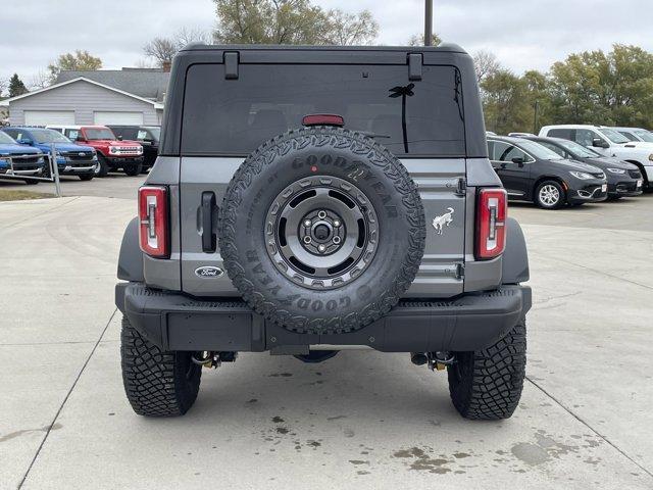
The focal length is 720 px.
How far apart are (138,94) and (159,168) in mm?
46459

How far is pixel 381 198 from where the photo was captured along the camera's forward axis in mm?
3150

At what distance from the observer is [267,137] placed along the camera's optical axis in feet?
11.7

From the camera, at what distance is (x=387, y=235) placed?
317cm

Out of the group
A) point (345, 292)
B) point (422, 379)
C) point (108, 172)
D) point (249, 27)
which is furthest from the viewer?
point (249, 27)

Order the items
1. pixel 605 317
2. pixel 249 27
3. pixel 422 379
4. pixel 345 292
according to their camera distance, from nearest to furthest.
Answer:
pixel 345 292 < pixel 422 379 < pixel 605 317 < pixel 249 27

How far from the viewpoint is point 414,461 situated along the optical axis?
3.56m

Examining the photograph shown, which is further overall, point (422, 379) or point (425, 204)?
point (422, 379)

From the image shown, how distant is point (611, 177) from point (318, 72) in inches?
581

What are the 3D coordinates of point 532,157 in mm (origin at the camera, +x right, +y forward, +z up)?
(4500, 15828, 1910)

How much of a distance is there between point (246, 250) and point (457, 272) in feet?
3.42

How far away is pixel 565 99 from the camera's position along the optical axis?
202 ft

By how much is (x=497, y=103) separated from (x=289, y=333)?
236 ft

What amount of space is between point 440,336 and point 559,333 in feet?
9.39

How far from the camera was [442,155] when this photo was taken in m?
3.51

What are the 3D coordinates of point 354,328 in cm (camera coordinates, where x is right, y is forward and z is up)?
(12, 320, -37)

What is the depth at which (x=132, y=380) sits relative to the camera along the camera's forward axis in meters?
3.88

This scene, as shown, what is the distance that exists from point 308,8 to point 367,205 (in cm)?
5339

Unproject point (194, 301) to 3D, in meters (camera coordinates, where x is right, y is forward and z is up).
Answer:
(-0.64, 3.50, -0.27)

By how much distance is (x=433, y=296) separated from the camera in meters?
3.51

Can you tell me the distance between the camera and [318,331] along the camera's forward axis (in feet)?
10.5

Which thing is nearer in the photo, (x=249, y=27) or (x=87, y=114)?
(x=87, y=114)
